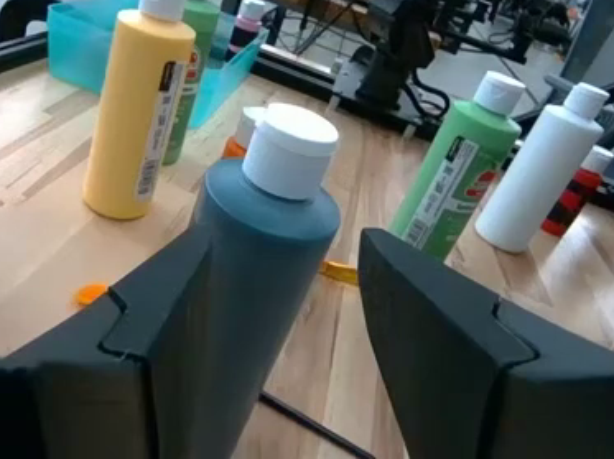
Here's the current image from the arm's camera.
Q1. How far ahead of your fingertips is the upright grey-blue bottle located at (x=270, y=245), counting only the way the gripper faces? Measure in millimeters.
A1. 54 millimeters

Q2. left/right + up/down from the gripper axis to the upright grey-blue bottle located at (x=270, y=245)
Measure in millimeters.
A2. 1 millimeter left, 26 millimeters down

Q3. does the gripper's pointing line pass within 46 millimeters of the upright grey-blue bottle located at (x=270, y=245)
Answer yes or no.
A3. yes

